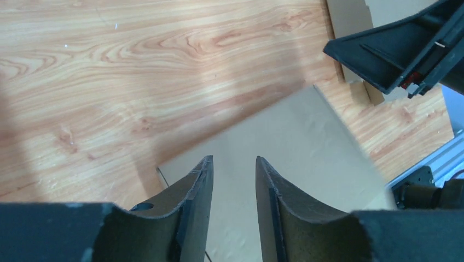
Prompt: Is the gripper to the left of the cardboard box blank near x=297, y=134 in the image? Reply YES or NO.
Response: YES

Prompt: What's the camera's distance to the cardboard box blank near x=297, y=134? Give it in centimeters. Leave out the unit.
Response: 40.3

